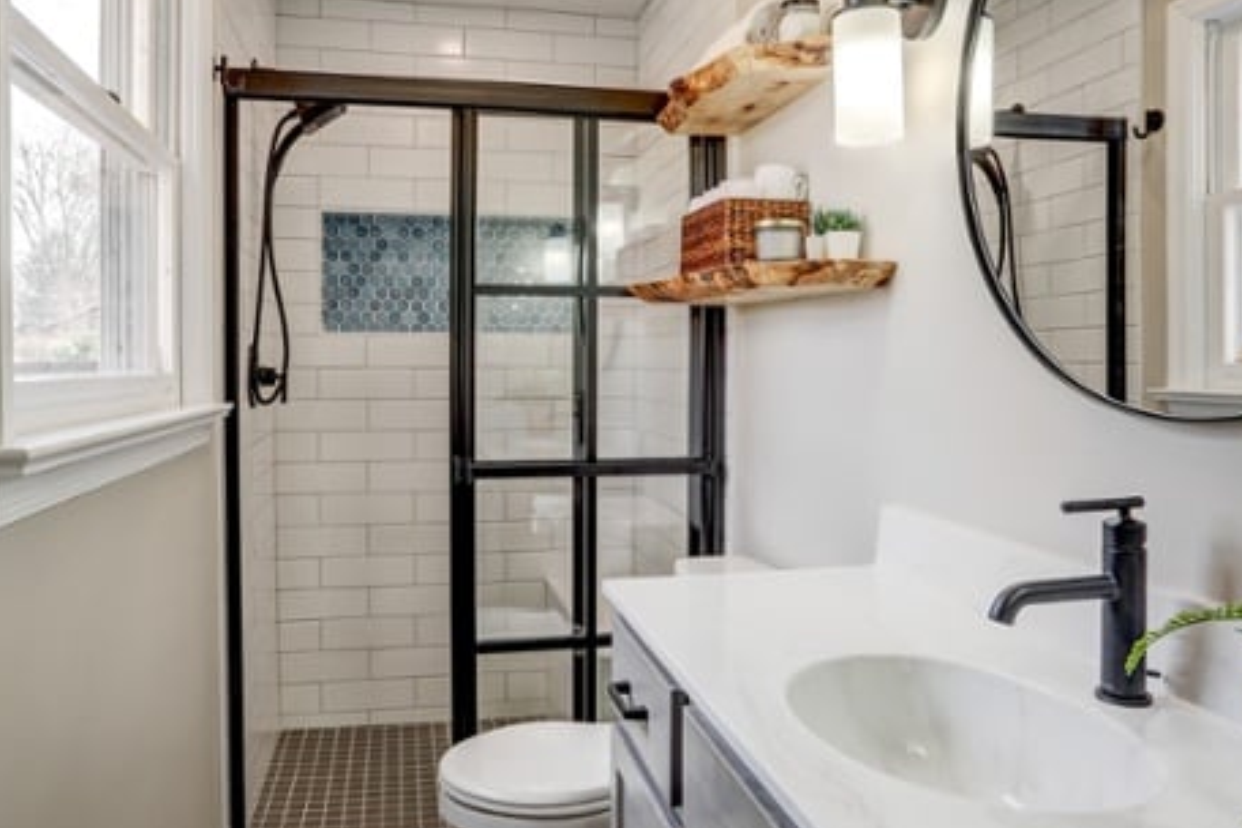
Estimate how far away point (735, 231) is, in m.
1.912
